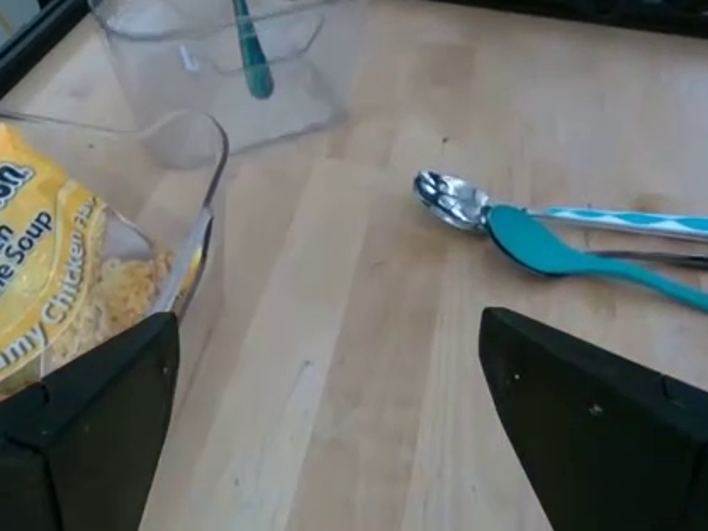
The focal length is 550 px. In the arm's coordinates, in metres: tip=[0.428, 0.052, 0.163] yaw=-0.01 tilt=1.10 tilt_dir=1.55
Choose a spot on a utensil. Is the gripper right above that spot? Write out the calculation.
Utensil: pixel (525, 240)
Spot straight below the gripper: below the picture
Gap right in the picture ≈ 0.132 m
Gap up in the picture ≈ 0.144 m
Picture right, in the arm's axes = (cos(yaw), sin(yaw)) = (cos(-0.01), sin(-0.01)) = (1.000, -0.010)
Picture up, in the arm's axes = (-sin(yaw), cos(yaw)) = (0.010, 1.000)
Move = gap right · picture right + gap up · picture up = 0.132 · (1.000, -0.010) + 0.144 · (0.010, 1.000) = (0.133, 0.143) m
Goal = tip + move = (0.428, 0.052) + (0.133, 0.143) = (0.561, 0.195) m
Length of the move = √(0.133² + 0.143²) = 0.195 m
Lined up (within 0.02 m)? 0.195 ≥ 0.02, so no
